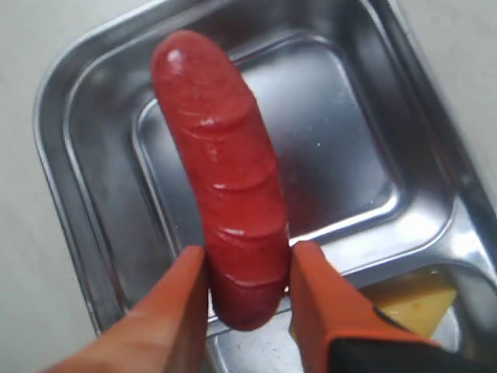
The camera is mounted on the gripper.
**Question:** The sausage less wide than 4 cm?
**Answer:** yep

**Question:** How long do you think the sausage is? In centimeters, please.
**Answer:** Approximately 8.5 cm.

